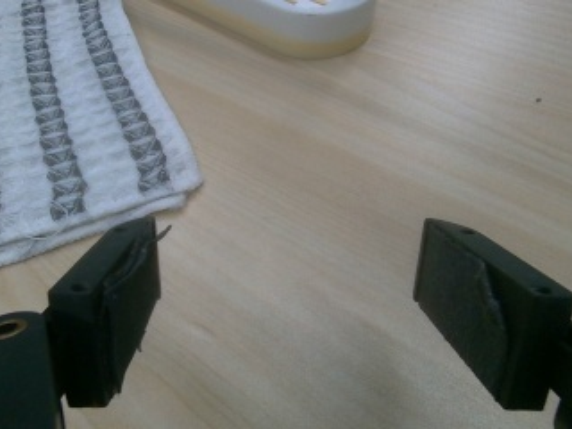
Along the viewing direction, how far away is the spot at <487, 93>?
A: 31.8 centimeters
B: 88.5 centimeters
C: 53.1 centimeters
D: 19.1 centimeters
D
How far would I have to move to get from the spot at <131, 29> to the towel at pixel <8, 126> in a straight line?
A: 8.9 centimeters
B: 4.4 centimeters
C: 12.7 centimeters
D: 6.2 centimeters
A
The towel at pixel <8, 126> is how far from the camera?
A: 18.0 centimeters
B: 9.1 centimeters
A
